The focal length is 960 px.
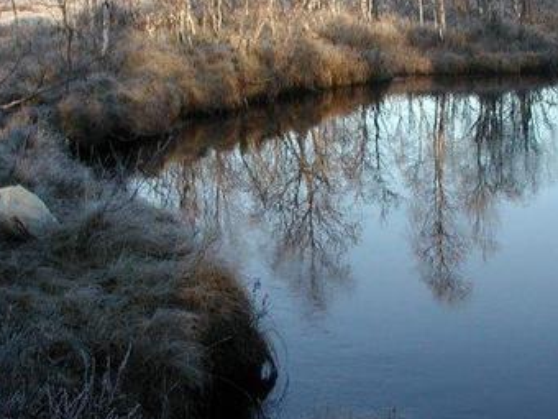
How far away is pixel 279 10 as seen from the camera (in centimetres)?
2877

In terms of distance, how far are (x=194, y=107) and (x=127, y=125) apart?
351cm

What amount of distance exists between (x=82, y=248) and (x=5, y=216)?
707 mm

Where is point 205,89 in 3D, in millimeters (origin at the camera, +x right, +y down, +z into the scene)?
(-1584, -2621, 21251)

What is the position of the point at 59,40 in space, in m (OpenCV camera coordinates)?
(-5.03, -3.89, 22.70)

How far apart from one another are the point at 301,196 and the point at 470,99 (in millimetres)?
12711

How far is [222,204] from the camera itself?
13076 mm

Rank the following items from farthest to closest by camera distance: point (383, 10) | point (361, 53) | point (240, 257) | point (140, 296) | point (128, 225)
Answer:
point (383, 10), point (361, 53), point (240, 257), point (128, 225), point (140, 296)

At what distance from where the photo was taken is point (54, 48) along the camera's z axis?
2147 cm

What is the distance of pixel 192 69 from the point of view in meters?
21.7

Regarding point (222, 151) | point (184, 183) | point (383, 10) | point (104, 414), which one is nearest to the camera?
point (104, 414)

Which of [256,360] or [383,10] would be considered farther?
[383,10]

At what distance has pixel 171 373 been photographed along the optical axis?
5823mm

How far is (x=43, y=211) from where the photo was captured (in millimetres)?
7877

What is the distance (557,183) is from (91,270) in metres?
9.58

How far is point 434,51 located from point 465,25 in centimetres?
349

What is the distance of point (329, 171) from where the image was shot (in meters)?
15.9

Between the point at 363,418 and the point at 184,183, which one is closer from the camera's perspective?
the point at 363,418

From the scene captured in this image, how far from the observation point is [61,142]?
45.7 ft

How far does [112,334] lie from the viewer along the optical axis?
5.83 meters

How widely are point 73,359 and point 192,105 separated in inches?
616

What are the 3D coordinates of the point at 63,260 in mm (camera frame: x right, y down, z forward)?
(-1573, 374, 7173)

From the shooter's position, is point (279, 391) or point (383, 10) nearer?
point (279, 391)
